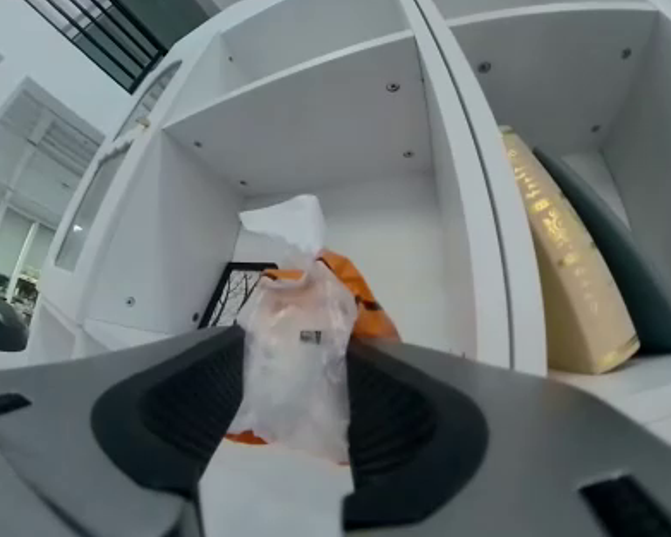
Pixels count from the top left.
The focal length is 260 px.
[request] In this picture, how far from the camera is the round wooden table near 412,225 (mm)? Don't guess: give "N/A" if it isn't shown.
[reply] N/A
[request] Can the camera see the pack right now? Write 1 for yes and 0 for no.
[reply] 1
